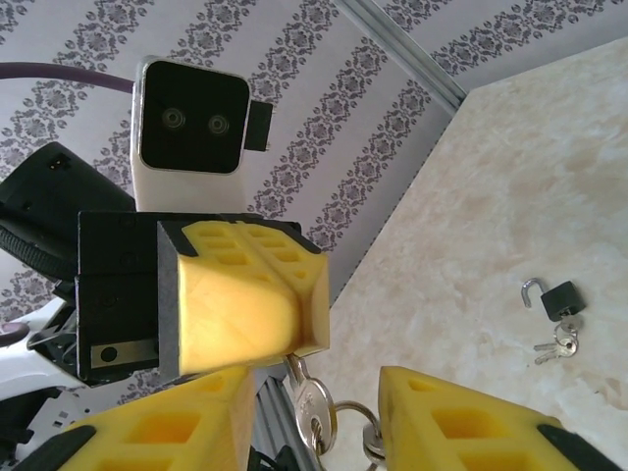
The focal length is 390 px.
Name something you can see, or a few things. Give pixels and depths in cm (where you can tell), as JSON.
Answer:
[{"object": "padlock", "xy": [561, 296], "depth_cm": 36.1}, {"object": "key", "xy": [312, 400]}]

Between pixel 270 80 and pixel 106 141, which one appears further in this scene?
pixel 270 80

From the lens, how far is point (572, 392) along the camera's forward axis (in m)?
0.319

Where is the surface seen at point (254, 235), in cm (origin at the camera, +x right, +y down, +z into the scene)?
(-2.2, -0.1, 14.3)

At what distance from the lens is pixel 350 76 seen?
79.6 centimetres

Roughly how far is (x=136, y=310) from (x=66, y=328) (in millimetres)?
143

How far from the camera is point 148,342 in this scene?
0.527ft

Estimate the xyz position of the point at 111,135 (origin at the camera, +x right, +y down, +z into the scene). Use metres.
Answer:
(-0.360, -0.184, 0.680)

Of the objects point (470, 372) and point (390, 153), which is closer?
point (470, 372)

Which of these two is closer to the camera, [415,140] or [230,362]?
[230,362]

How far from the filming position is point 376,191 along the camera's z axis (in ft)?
2.768

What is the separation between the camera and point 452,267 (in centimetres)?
53.3

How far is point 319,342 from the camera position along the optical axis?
108mm

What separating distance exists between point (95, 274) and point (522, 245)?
17.69 inches

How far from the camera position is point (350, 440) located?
0.507 metres

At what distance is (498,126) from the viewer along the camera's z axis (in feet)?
2.076

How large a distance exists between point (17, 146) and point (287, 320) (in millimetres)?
749

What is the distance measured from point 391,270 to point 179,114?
550 millimetres
